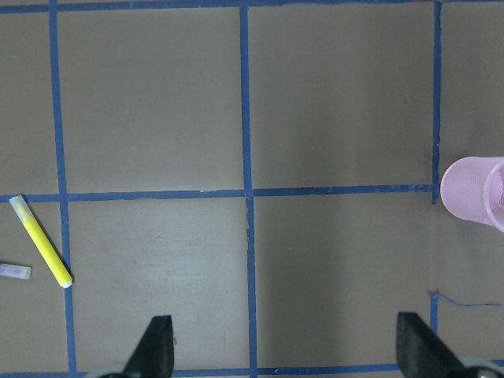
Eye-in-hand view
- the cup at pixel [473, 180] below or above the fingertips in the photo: Above.
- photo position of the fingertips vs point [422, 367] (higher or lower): Higher.
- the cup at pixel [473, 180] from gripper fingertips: 13.3 inches.
